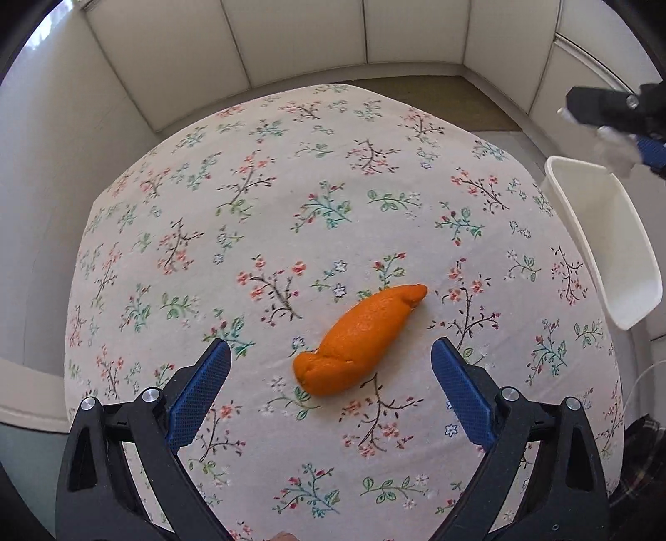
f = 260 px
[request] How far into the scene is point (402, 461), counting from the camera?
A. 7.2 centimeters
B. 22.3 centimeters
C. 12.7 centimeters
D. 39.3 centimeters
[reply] C
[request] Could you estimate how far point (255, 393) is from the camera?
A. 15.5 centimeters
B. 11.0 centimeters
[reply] A
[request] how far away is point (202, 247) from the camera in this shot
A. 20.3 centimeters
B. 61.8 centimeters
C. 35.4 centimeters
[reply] A
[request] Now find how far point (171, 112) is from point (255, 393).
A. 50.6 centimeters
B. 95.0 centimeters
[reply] B
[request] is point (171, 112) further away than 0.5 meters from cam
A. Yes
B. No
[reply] A
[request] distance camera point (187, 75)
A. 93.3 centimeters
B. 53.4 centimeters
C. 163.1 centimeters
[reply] B
